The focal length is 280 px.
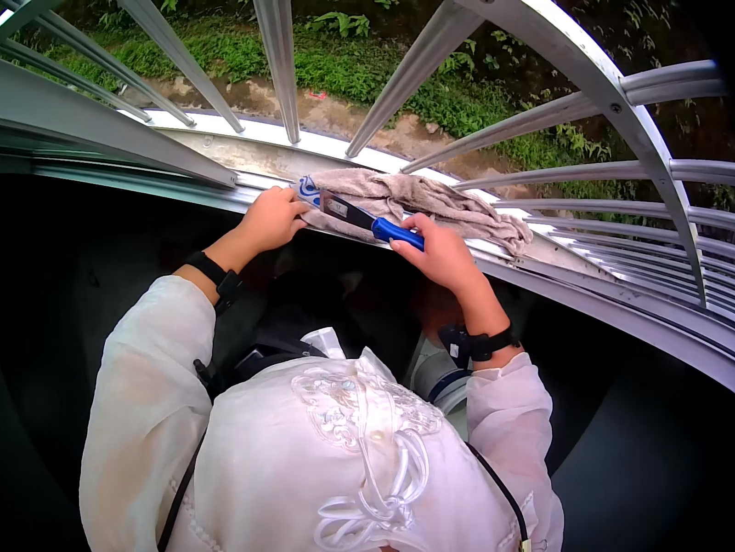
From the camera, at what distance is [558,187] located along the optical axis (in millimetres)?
2193

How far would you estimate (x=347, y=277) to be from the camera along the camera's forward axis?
1.290m

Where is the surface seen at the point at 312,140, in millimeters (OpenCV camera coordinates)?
(-100, -256, 481)

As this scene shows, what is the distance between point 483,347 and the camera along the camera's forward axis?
1.082 ft

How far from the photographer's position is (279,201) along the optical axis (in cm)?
39.3

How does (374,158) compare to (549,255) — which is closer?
(374,158)

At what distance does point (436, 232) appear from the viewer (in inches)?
13.87

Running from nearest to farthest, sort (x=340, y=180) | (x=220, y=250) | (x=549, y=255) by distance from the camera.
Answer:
(x=220, y=250) → (x=340, y=180) → (x=549, y=255)

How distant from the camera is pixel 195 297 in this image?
0.266 m

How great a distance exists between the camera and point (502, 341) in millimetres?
321

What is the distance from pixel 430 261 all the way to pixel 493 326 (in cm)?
11.5

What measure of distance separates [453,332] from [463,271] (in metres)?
0.092

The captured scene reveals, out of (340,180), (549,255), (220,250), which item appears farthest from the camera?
(549,255)

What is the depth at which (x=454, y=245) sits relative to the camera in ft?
1.136

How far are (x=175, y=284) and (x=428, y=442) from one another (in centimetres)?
29.4

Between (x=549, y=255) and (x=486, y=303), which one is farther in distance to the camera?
(x=549, y=255)

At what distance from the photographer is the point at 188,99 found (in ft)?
4.842

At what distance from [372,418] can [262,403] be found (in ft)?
0.307

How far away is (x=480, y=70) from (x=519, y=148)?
2.491 feet

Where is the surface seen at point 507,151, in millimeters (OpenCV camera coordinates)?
(1258, -1044, 2066)

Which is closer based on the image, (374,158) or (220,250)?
(220,250)

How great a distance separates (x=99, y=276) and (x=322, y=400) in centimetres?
225.3

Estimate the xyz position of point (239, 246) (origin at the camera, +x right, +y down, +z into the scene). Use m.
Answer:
(-0.163, -0.037, 0.332)
